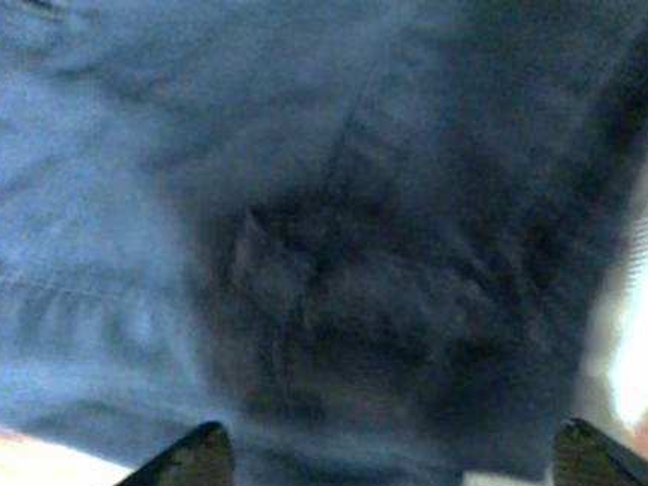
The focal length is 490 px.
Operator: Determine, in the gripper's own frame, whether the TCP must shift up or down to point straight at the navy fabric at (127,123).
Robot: The gripper should go up.
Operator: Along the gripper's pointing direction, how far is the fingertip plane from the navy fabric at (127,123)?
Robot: That'd be 0.08 m.
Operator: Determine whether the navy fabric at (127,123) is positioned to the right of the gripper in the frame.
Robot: No.
